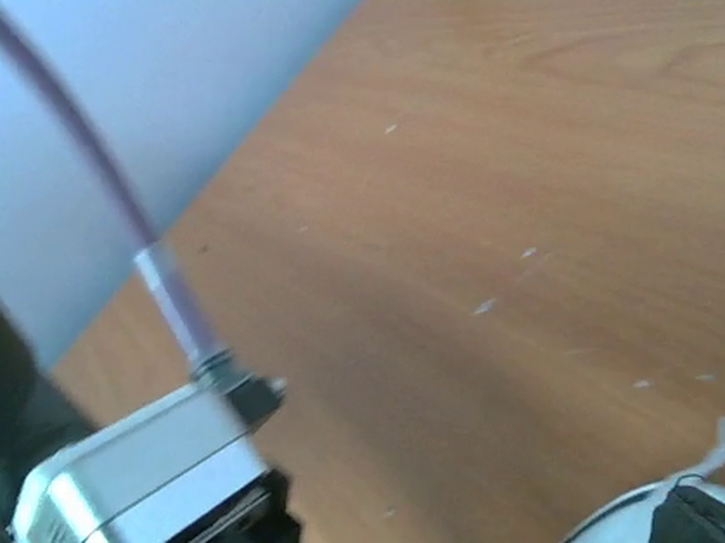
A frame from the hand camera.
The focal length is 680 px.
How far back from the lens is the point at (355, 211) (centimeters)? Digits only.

51.5

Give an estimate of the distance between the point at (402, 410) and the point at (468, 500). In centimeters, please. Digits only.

6.9

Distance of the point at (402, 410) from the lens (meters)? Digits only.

0.375

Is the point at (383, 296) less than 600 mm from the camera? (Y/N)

Y

